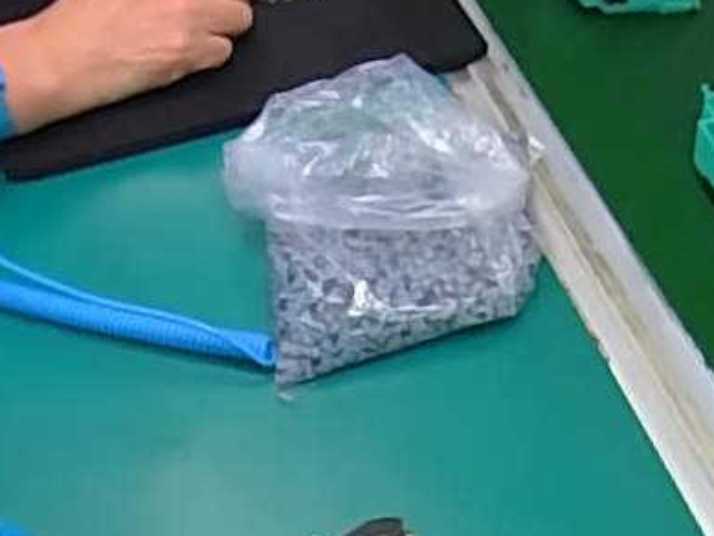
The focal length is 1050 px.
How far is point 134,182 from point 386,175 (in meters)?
0.159

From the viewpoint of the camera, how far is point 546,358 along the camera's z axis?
435 mm

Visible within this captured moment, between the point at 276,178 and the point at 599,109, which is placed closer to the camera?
the point at 276,178

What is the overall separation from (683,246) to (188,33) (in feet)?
0.852

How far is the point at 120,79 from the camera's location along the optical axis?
519 millimetres

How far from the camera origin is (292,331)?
42.9 cm

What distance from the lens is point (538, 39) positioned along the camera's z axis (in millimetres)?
626

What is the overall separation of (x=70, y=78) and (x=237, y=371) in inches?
6.88

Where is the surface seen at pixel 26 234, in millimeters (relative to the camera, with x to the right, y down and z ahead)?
(-161, -17, 515)

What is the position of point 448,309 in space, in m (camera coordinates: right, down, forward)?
(0.038, 0.017, 0.430)

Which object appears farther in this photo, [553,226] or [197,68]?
[197,68]

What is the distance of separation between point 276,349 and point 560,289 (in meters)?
0.126

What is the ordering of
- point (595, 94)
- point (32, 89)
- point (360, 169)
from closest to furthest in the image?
point (360, 169) → point (32, 89) → point (595, 94)

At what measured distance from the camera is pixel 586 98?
2.068 ft

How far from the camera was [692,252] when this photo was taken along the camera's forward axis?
1.580ft

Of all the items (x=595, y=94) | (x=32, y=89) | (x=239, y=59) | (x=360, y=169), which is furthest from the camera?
(x=595, y=94)

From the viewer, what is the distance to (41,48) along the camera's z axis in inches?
19.92

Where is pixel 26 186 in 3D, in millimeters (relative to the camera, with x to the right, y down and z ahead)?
(-163, -41, 520)

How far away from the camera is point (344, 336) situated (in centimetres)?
42.5

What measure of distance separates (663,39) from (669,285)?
192mm

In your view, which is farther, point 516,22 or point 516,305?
point 516,22

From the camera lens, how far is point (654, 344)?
440 mm

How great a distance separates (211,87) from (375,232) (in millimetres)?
143
